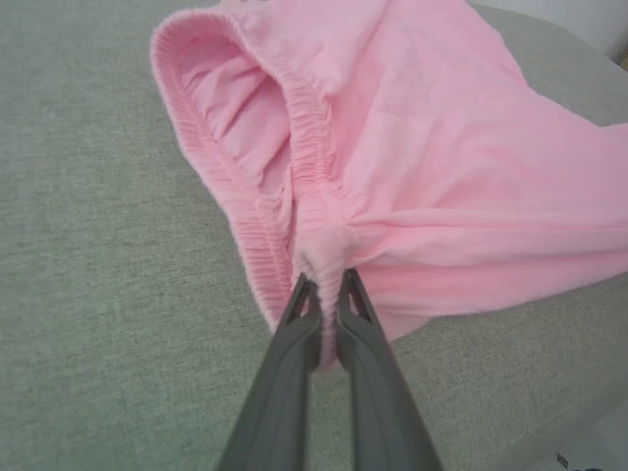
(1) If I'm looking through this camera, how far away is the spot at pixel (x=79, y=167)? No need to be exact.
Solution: The camera is 0.14 meters from the spot at pixel (x=79, y=167).
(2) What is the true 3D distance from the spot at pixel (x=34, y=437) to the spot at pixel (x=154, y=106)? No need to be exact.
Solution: Looks like 0.14 meters.
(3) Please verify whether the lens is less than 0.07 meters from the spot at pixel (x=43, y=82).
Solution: No
